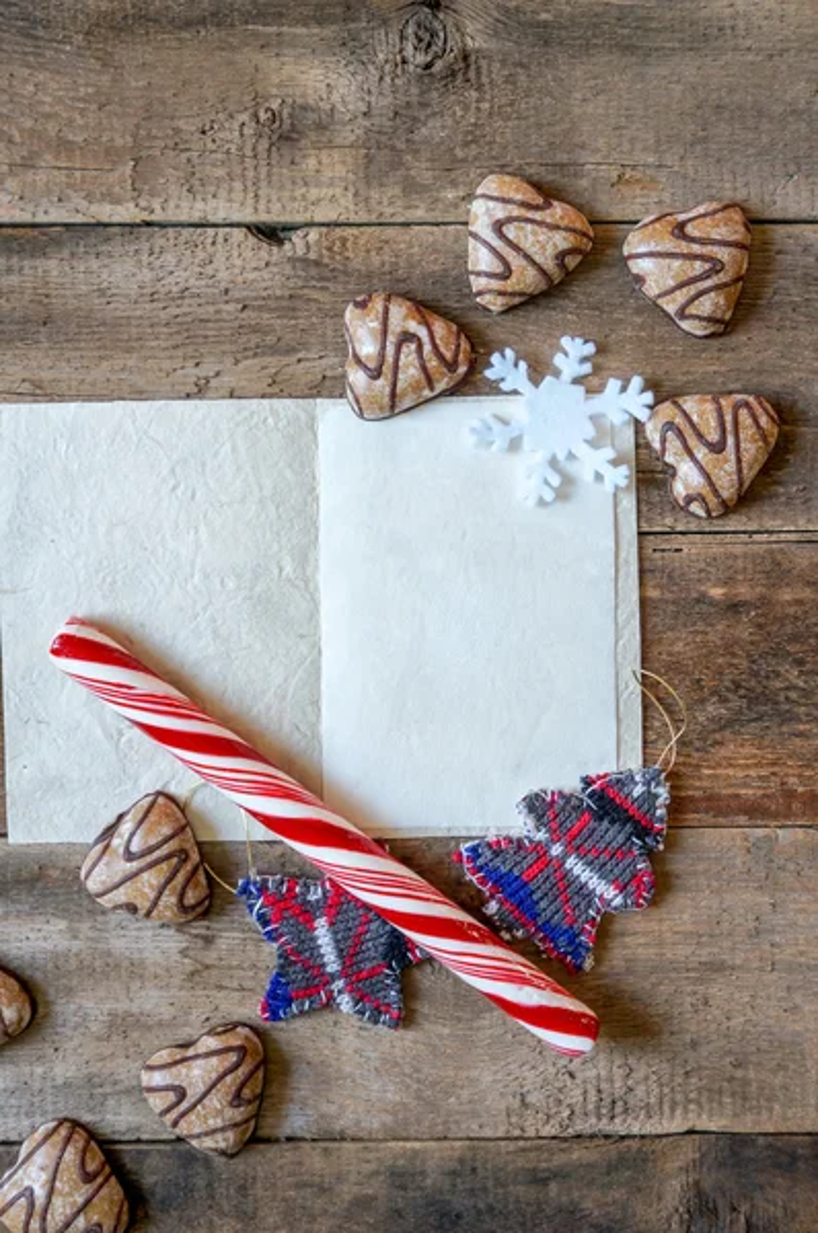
**Question:** How far from the white paper card at pixel column 463, row 625 is the plaid fabric christmas tree ornament at pixel column 574, row 862?
**Answer:** roughly 102 millimetres

**Question:** So how far is the heart-shaped gingerbread cookie at pixel column 521, row 241 from the glazed heart cookie at pixel column 208, row 1088?
**Answer:** roughly 345 millimetres

**Question:** Not the pixel distance, the real one: how far is the white snowflake ornament at pixel column 560, row 420 from the red and white candy cane at pixel column 323, row 837?
**Answer:** roughly 186 millimetres

**Question:** Judging from the image, how far is point column 516, row 157 from point column 85, row 95?
**Answer:** roughly 169 millimetres

**Question:** Is the white snowflake ornament at pixel column 560, row 420 less than 510 millimetres away from where the picture was taken?
**Answer:** no

**Question:** Depth of point column 85, row 95 from the viewer?
**Answer:** roughly 692 millimetres

**Question:** What's the distance from my viewpoint to the red and white candy cane at pixel column 323, row 837?
**Answer:** roughly 668 millimetres

**Question:** Please tell me the depth of the glazed heart cookie at pixel column 208, row 1088 as seen from the camera.
**Answer:** roughly 682 millimetres

